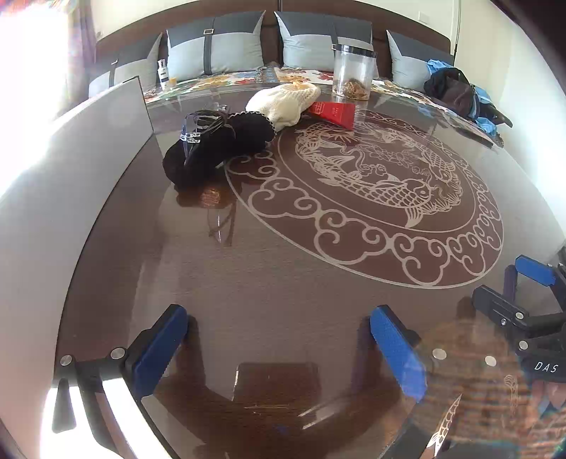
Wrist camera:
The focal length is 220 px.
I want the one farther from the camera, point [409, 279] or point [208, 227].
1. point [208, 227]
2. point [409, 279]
1
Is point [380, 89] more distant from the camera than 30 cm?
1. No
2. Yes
2
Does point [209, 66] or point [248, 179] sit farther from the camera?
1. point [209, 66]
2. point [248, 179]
1
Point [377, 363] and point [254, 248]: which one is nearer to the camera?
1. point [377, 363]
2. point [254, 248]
1
